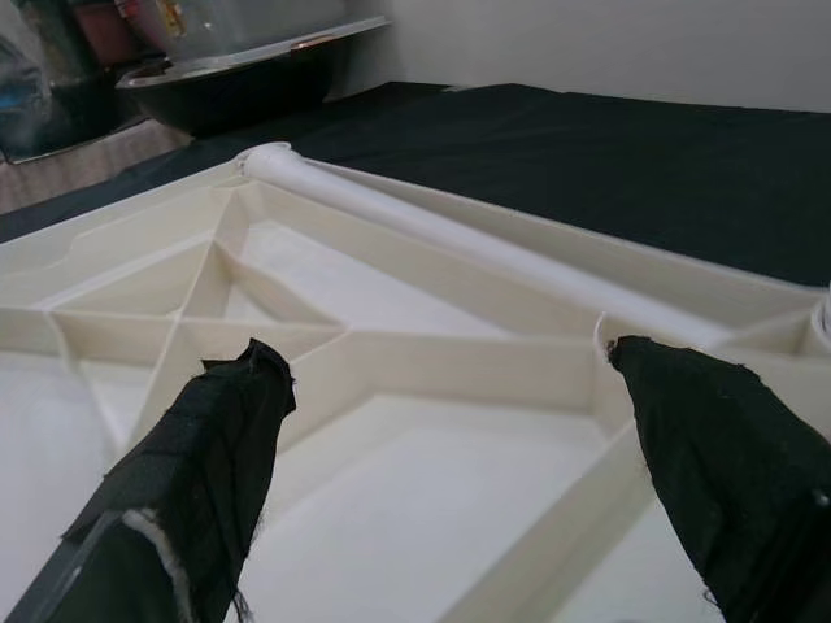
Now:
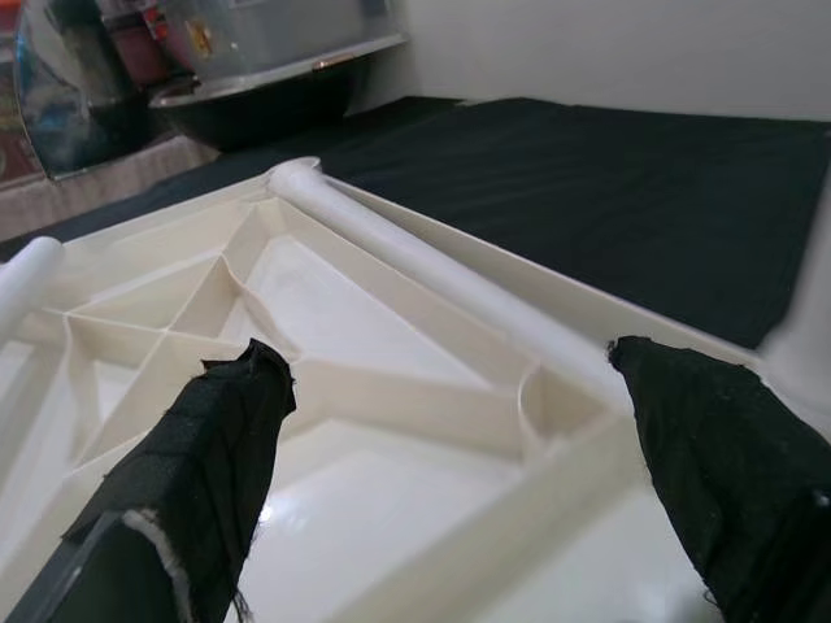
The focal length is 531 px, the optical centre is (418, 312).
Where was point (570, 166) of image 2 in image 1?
[567, 153]
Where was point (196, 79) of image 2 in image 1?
[168, 60]
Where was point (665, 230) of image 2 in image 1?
[675, 218]
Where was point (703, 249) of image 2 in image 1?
[718, 238]
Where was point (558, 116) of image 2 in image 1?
[550, 102]
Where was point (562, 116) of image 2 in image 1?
[554, 102]
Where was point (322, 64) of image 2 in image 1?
[301, 45]
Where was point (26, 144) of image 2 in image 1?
out of view
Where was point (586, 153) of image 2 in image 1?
[582, 140]
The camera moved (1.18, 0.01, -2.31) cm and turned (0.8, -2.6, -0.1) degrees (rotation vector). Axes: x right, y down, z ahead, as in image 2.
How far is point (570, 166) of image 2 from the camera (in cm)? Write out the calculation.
Same point in image 1: (567, 153)
Lens distortion: small
Without the rotation = (567, 153) rotated by (-0.8, 2.6, 0.1) degrees = (593, 159)
Disparity in x = 593 - 570 = 23 px
Pixels from centre = 593 - 418 = 175 px
Depth = (focal length × move right - pixels from centre × move ahead) / disparity = (531 × 1.18 - 175 × (-2.31)) / 23 = (626.58 - (-404.25)) / 23 = 1030.83 / 23 = 44.8 cm
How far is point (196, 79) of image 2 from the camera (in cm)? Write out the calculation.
Same point in image 1: (168, 60)
Lens distortion: small
Without the rotation = (168, 60) rotated by (-0.8, 2.6, 0.1) degrees = (199, 74)
Disparity in y = 74 - 79 = -5 px, too small to triangulate
Depth ≈ 92.0 cm
